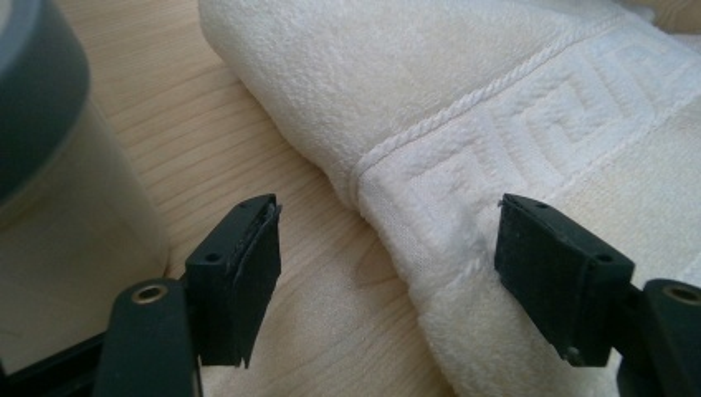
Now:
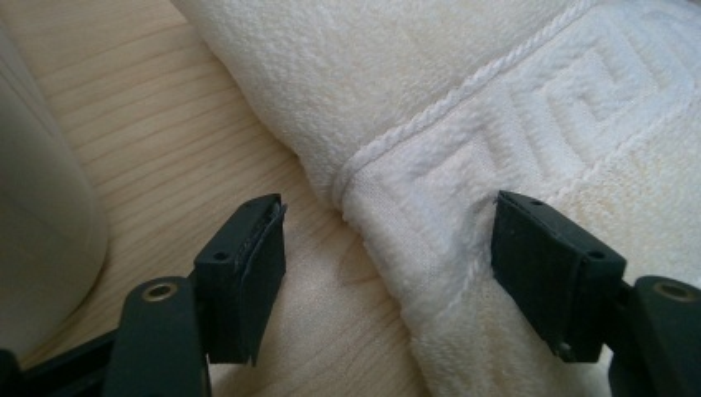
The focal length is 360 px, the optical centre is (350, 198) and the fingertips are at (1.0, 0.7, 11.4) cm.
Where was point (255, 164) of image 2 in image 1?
[284, 186]
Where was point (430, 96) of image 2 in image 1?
[423, 112]
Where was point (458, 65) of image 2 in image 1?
[446, 90]
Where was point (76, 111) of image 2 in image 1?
[138, 144]
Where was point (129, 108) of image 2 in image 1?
[179, 140]
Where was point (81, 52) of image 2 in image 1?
[140, 94]
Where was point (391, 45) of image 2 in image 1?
[388, 72]
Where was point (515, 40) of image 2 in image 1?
[492, 75]
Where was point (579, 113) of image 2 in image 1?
[555, 135]
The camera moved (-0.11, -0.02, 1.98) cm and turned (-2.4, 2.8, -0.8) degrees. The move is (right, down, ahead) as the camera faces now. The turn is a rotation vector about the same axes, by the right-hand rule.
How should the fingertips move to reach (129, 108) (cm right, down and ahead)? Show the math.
Same point in image 1: (179, 140)
Lens distortion: small
Without the rotation = (179, 140) rotated by (2.4, -2.8, 0.8) degrees = (156, 120)
Disparity in x = 156 - 129 = 27 px
Pixels from centre = 156 - 350 = -194 px
Depth = (focal length * move right - pixels from centre * move ahead) / disparity = (360 * (-0.11) - (-194) * 1.98) / 27 = (-39.6 - (-384.12)) / 27 = 344.52 / 27 = 12.8 cm
Right of the camera = (x - centre x) * depth / focal length = (129 - 350) * 12.8 / 360 = -7.9 cm
Down from the camera = (y - centre y) * depth / focal length = (108 - 198) * 12.8 / 360 = -3.2 cm
From the fingertips = (right, down, depth) - fingertips = (-7.9, -3.2, 12.8) - (1.0, 0.7, 11.4) = (-8.9, -3.9, 1.4) cm
Between the fingers? no
